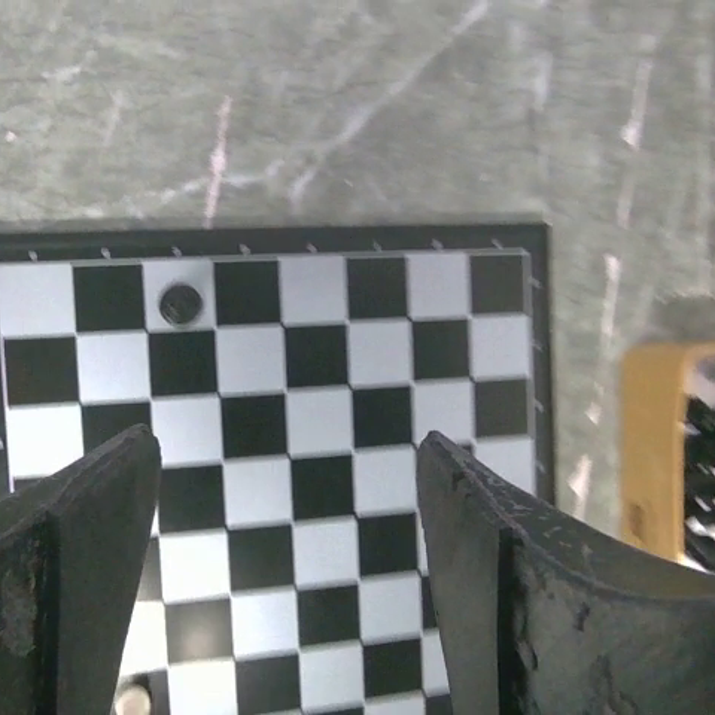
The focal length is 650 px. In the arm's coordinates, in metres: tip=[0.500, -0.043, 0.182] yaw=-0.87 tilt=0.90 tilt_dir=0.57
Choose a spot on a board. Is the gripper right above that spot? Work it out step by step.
Board: pixel (298, 346)
Where the gripper would land: (242, 397)
Gap right in the image: about 0.027 m
Gap up in the image: about 0.024 m
Image right, in the arm's axes = (cos(yaw), sin(yaw)) = (cos(-0.87), sin(-0.87)) = (0.645, -0.764)
Image up, in the arm's axes = (-sin(yaw), cos(yaw)) = (0.764, 0.645)
Move = gap right * image right + gap up * image up = 0.027 * (0.645, -0.764) + 0.024 * (0.764, 0.645) = (0.036, -0.005) m
Goal = tip + move = (0.500, -0.043) + (0.036, -0.005) = (0.536, -0.048) m
Length of the move = sqrt(0.036^2 + (-0.005)^2) = 0.036 m
Lined up (within 0.02 m)? 0.036 >= 0.02, so no
